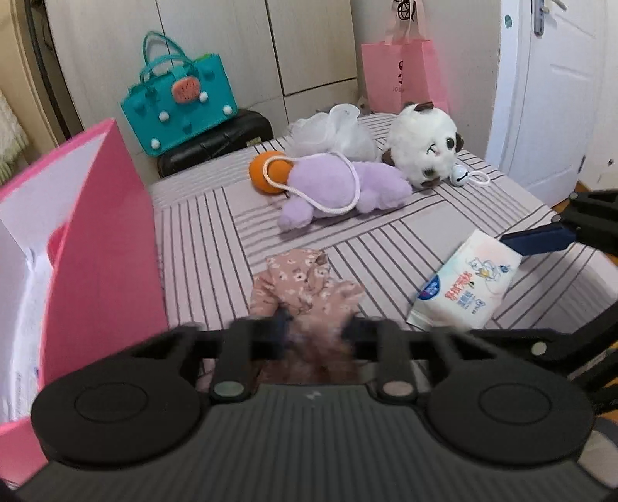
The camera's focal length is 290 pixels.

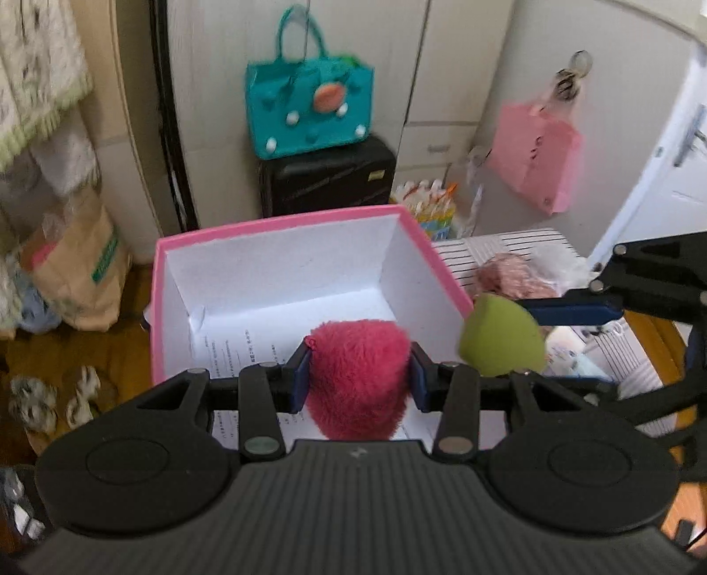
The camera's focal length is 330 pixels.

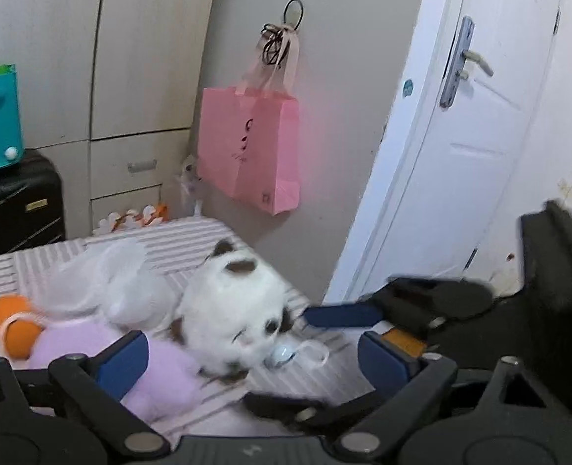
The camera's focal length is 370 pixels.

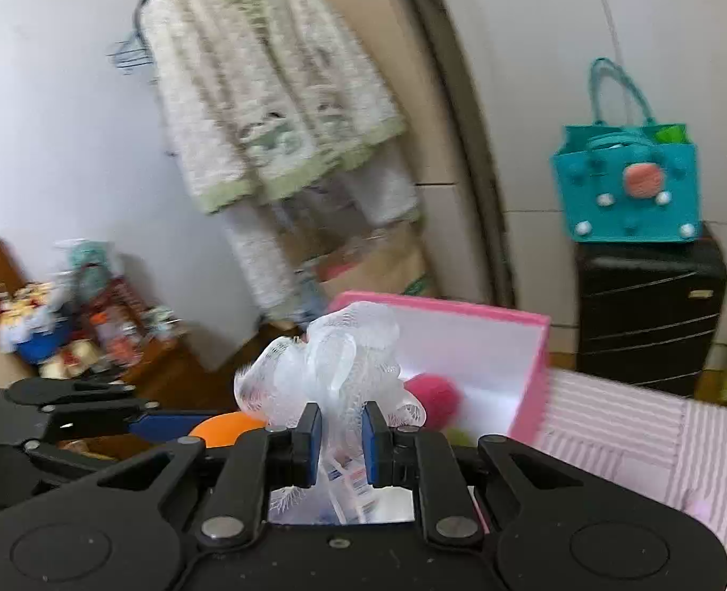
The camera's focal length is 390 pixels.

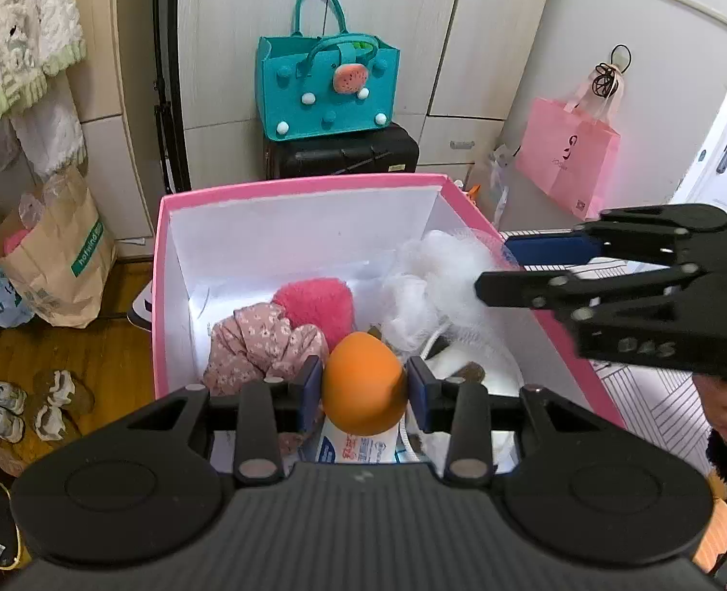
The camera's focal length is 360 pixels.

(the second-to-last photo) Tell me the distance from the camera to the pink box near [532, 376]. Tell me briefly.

Maybe 248 millimetres.

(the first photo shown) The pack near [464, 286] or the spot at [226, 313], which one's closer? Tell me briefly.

The pack near [464, 286], I think.

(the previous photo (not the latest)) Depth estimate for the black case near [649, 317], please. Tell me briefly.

669 millimetres or so.

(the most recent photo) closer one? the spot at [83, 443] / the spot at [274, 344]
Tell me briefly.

The spot at [83, 443].

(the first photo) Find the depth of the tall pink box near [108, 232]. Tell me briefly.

I'd say 137 millimetres.

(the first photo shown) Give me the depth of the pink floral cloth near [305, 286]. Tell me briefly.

The pink floral cloth near [305, 286] sits about 146 millimetres away.

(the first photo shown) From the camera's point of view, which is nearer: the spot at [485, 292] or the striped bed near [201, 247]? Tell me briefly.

The spot at [485, 292] is nearer.

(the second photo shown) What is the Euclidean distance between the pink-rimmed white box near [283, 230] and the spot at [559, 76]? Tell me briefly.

That's roughly 952 millimetres.

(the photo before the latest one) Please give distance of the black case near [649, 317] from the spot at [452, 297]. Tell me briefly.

About 811 millimetres, straight-line.

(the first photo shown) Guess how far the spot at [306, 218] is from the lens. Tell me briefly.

212 millimetres from the camera.

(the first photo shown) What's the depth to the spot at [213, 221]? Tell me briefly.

Around 260 millimetres.

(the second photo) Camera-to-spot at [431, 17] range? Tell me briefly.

Somewhere near 745 millimetres.

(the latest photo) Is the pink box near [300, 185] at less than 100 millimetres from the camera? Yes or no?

no

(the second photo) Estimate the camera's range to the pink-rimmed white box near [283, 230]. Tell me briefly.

Looks like 257 millimetres.

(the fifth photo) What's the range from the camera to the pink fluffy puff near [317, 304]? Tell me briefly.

251 millimetres from the camera.

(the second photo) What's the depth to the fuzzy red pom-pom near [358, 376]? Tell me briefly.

Close to 126 millimetres.

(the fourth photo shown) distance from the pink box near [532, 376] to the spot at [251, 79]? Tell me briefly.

That's roughly 824 millimetres.

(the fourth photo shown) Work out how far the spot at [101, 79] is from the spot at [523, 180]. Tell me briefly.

1345 millimetres or so.

